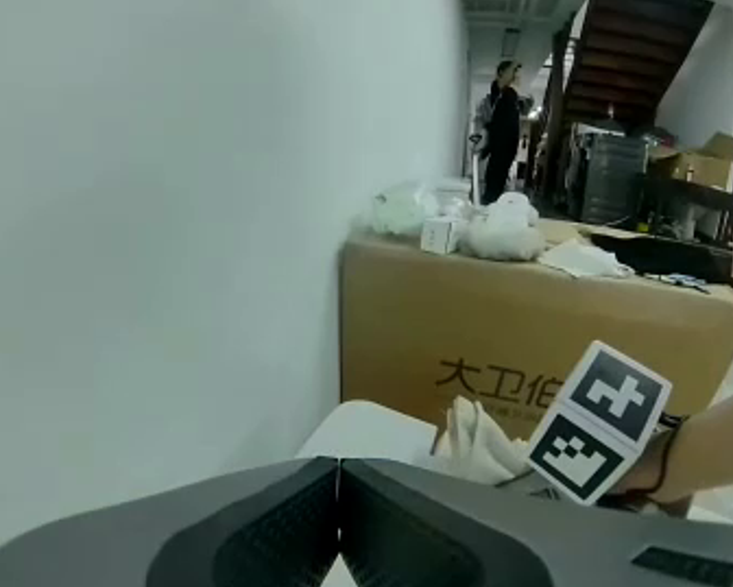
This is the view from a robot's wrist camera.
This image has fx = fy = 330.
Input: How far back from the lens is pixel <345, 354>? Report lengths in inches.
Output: approx. 29.0 inches
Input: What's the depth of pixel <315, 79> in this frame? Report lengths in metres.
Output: approx. 0.485 metres
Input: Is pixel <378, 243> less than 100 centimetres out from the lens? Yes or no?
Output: yes
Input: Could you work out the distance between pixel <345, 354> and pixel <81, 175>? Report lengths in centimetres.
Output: approx. 61.5 centimetres
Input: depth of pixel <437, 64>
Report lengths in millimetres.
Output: approx. 1599 millimetres
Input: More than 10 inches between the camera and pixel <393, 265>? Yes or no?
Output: yes
